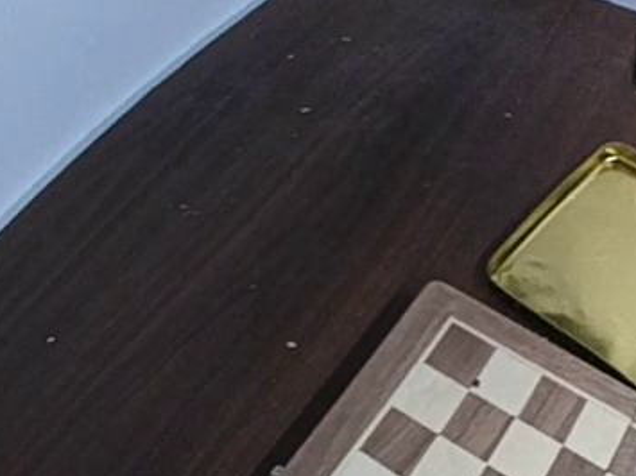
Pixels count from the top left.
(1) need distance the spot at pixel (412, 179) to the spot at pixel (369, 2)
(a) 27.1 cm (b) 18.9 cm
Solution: a
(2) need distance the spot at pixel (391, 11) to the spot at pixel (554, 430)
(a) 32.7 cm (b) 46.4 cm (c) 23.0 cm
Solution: b
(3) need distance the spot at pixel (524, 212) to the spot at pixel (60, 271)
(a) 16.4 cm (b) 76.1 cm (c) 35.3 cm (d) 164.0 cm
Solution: c
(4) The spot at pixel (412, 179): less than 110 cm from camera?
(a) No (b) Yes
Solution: b
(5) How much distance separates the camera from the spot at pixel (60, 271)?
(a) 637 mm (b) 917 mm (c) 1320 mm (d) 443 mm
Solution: d
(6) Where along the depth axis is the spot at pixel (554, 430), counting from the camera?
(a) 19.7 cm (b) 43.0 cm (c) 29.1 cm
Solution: c
